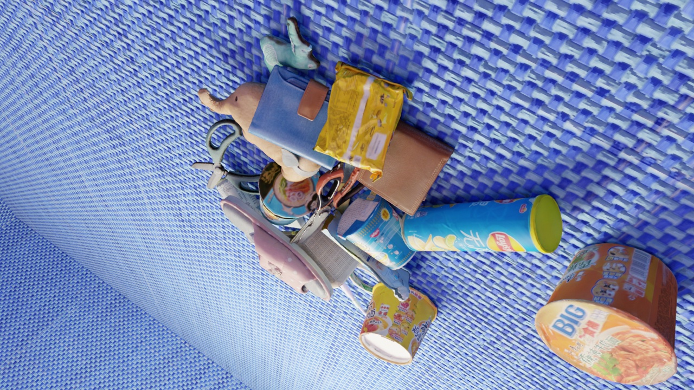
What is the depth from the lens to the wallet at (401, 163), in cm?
68.5
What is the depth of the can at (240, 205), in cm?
100.8
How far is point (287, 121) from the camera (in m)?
0.669
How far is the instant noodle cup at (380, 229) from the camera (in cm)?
80.1
